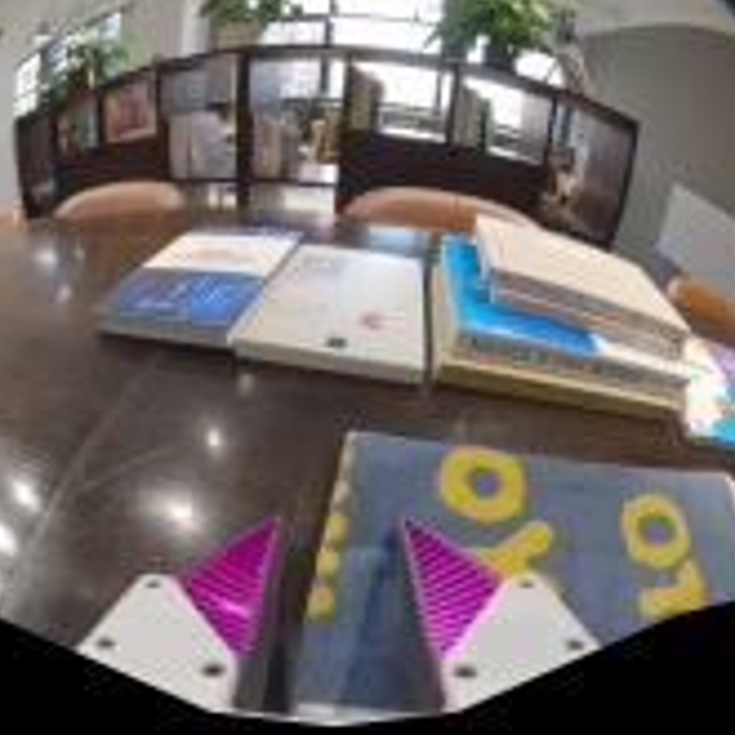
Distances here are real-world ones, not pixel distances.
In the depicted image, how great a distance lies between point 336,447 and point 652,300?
33.8 cm

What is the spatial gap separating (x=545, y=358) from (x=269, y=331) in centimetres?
22.1

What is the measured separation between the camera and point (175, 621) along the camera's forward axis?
0.240 ft

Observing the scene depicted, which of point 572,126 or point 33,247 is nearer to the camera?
point 33,247

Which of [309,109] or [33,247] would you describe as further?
[309,109]

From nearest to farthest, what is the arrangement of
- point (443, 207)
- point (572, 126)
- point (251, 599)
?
point (251, 599) < point (443, 207) < point (572, 126)

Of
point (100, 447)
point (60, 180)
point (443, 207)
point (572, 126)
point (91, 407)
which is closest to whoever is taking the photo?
point (100, 447)

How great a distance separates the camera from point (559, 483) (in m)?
0.214

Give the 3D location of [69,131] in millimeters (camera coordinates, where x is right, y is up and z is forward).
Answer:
(-1406, 1169, 1169)

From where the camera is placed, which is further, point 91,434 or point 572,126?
point 572,126

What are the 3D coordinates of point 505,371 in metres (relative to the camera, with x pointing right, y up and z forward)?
(0.107, -0.003, 0.289)

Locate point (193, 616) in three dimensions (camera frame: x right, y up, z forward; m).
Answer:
(-0.043, -0.064, 0.077)

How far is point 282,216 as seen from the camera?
59.9 centimetres

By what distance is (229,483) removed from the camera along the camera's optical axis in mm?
212

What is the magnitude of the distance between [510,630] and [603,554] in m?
0.147

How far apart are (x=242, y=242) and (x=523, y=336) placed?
1.044 ft

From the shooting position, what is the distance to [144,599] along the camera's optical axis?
7.9cm

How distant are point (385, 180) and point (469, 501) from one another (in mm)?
1295

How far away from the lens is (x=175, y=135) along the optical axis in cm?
126.2

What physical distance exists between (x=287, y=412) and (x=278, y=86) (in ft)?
5.830

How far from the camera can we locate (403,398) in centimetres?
28.6

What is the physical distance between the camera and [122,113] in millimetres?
1184

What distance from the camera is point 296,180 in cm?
134.7
